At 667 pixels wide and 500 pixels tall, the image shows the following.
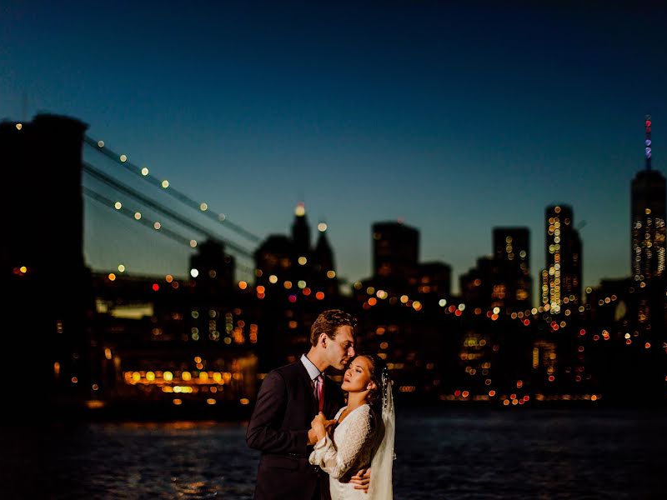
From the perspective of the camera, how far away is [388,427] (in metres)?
6.22

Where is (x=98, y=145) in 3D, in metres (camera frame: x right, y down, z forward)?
(-13.74, -6.13, 72.37)

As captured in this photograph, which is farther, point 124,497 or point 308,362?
point 124,497

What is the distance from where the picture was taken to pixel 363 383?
5.83 meters

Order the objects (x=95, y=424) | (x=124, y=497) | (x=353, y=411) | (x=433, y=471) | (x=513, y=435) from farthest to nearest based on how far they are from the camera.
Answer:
(x=95, y=424), (x=513, y=435), (x=433, y=471), (x=124, y=497), (x=353, y=411)

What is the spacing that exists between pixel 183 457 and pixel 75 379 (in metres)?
38.7

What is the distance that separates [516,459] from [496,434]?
2669 centimetres

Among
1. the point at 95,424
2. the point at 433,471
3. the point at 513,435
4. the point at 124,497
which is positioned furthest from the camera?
the point at 95,424

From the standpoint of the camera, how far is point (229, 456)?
37.8 metres

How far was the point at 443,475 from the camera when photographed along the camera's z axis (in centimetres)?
2889

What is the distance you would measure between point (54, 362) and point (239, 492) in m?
49.2

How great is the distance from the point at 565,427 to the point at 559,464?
140ft

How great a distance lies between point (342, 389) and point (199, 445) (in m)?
41.6

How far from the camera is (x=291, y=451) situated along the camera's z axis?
19.5 ft

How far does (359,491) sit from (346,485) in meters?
0.07

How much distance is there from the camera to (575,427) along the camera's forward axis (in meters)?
74.9

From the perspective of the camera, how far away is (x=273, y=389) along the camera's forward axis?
594 cm

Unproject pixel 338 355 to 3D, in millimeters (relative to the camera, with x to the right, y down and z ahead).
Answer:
(26, 500, 5859)

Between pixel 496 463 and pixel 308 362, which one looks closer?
pixel 308 362

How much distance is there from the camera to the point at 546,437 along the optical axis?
5963 cm

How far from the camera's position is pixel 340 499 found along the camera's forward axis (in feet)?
20.2

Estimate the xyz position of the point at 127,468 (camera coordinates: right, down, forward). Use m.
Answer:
(-5.18, 5.52, 31.15)

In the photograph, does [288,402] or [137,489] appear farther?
[137,489]
